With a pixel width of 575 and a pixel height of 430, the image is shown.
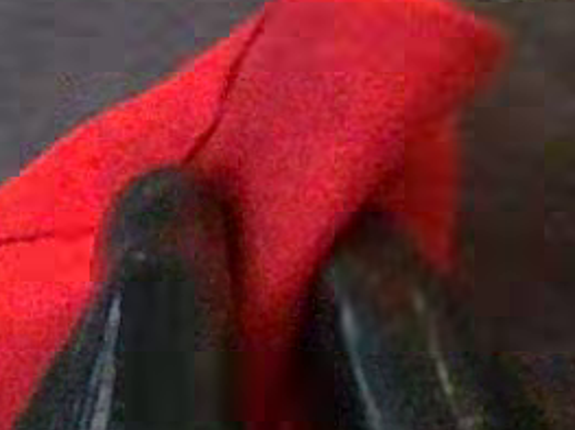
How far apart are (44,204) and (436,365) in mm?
87

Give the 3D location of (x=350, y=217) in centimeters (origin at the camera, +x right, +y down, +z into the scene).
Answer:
(0.6, 0.0, 8.0)

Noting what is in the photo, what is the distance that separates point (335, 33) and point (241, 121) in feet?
0.05

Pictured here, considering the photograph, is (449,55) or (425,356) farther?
(449,55)

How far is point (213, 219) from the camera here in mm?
81

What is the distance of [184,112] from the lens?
0.12 metres

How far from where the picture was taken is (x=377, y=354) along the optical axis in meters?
0.07

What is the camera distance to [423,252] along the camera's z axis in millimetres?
77

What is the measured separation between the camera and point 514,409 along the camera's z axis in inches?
2.59

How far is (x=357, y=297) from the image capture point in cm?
7.1

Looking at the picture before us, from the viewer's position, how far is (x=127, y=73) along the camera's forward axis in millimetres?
153

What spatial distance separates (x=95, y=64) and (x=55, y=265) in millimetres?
46

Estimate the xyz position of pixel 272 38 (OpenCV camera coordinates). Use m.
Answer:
(-0.002, -0.023, 0.112)

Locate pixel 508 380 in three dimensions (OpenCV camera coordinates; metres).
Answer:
(0.016, 0.012, 0.068)

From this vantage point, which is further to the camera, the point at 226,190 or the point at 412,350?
the point at 226,190

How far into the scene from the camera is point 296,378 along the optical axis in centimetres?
7.5

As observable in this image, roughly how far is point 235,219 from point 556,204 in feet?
0.19

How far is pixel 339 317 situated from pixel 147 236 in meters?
0.02

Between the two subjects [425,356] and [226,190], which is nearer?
[425,356]

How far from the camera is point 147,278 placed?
0.233ft
